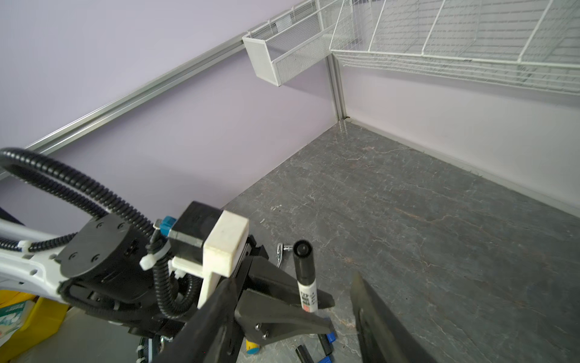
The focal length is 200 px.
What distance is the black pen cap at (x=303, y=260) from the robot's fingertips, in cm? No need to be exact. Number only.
3
